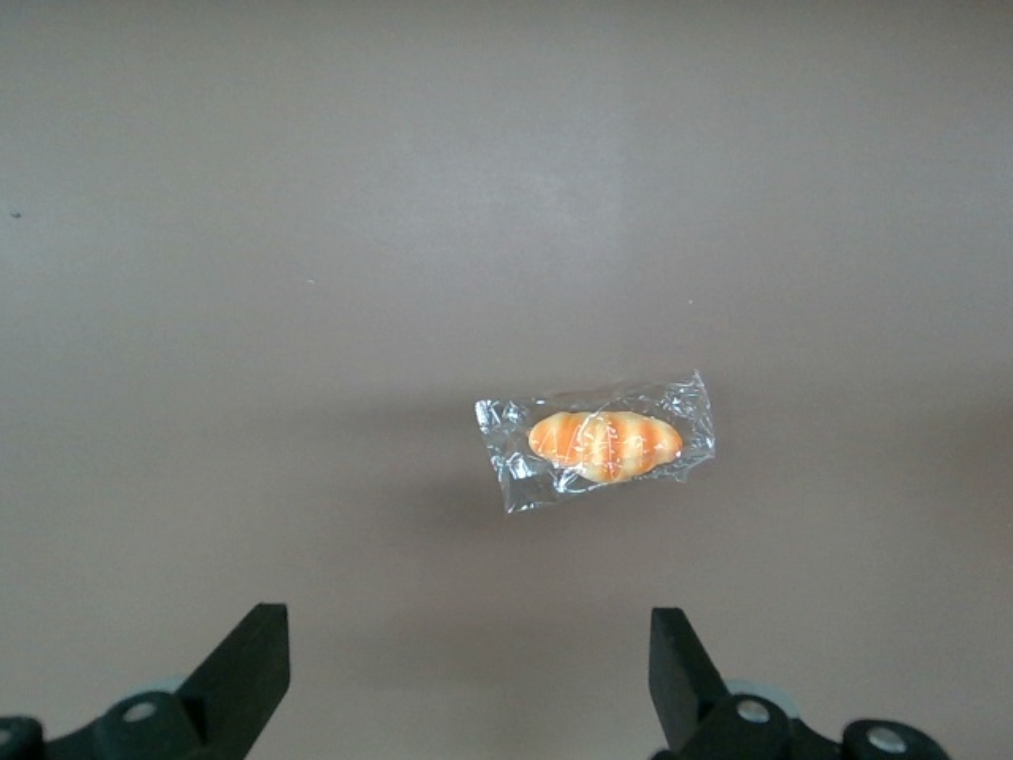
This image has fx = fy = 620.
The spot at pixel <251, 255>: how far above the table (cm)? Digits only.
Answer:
0.0
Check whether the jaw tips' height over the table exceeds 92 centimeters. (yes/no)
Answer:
No.
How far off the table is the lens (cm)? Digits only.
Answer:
54.9
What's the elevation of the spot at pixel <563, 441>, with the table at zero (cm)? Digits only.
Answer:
2.9
